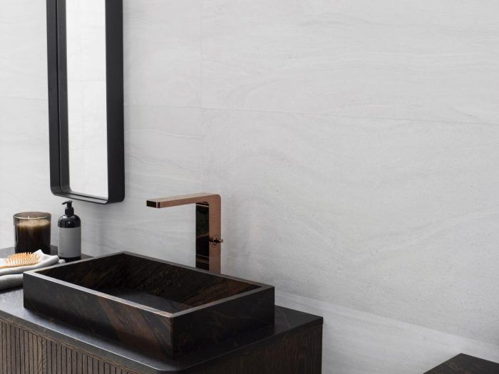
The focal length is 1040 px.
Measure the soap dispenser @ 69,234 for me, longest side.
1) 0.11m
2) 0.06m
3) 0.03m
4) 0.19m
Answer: 4
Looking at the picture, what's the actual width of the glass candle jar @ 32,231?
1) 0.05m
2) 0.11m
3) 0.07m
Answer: 2
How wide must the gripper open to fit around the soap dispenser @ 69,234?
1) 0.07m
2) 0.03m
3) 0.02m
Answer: 1
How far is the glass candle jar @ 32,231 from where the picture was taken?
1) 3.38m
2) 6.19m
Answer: 1
